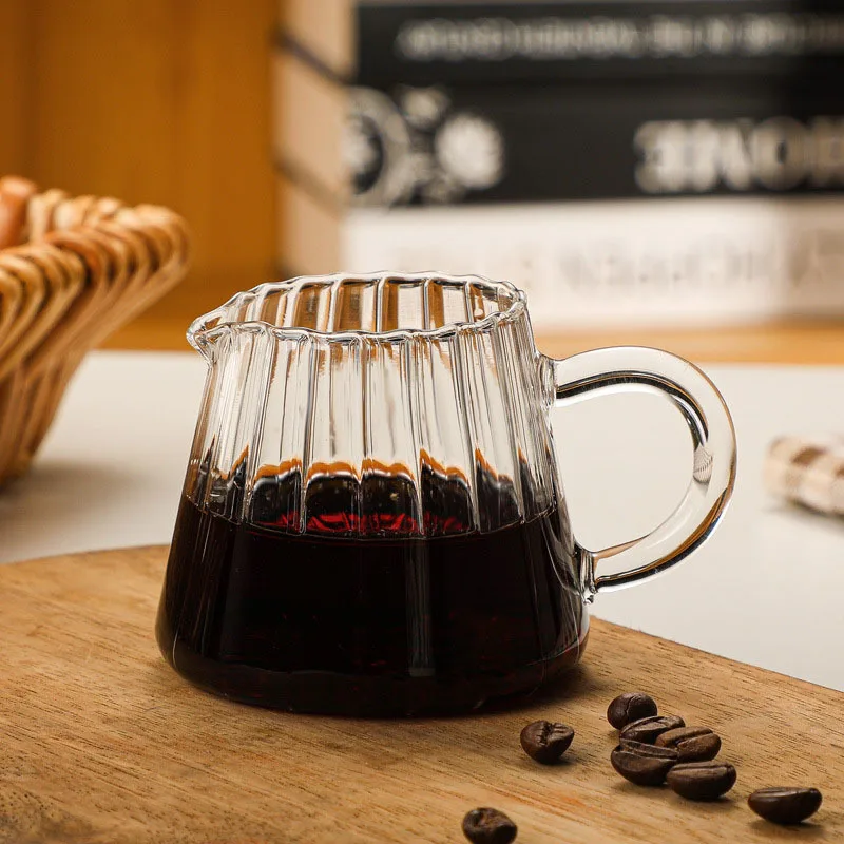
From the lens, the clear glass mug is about 34.5 cm away.
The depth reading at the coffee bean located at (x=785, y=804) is 30.9 cm.
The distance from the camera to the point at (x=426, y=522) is 34.4 cm.
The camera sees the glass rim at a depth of 38.8 cm.
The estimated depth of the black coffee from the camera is 34.0 cm.
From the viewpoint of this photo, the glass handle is 36.5 cm away.
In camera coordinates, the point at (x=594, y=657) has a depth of 37.9 cm.
